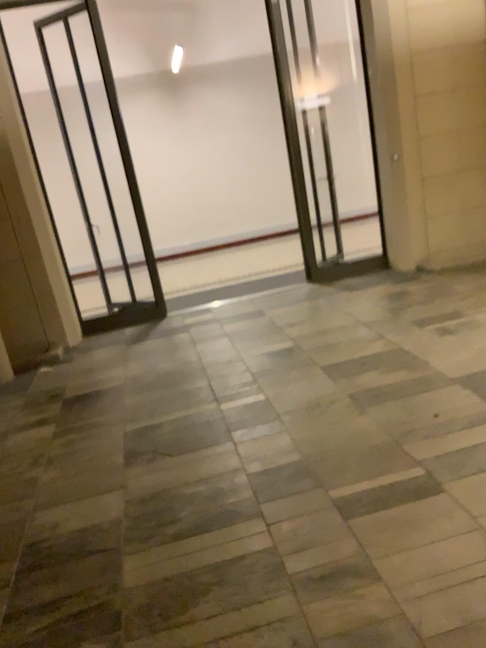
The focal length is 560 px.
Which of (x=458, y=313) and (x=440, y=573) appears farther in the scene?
(x=458, y=313)

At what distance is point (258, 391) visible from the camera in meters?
3.64

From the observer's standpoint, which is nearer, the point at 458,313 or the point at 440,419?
the point at 440,419

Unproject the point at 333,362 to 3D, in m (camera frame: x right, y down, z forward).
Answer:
(0.63, 0.27, 3.86)

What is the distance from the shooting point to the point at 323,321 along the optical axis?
474 cm

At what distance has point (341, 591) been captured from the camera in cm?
192

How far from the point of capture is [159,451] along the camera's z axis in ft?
10.1

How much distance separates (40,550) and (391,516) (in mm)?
1499

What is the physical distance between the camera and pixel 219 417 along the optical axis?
338cm

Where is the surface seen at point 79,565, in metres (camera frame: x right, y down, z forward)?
(-0.67, 0.99, 2.29)

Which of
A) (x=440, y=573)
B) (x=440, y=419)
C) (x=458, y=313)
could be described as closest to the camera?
(x=440, y=573)

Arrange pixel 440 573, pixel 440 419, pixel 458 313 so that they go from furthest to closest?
pixel 458 313, pixel 440 419, pixel 440 573

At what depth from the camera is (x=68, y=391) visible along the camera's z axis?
13.9 feet

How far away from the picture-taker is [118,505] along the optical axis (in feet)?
8.68

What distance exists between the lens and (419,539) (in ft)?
6.88

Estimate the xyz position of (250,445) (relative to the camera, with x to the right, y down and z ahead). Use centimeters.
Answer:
(4, 65, 298)

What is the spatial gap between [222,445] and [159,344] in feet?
6.64

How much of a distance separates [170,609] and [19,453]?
1767 millimetres

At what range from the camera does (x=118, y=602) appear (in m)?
2.06

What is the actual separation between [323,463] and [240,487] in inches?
16.3

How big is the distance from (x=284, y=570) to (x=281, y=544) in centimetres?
14

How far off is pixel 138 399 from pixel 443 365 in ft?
6.61
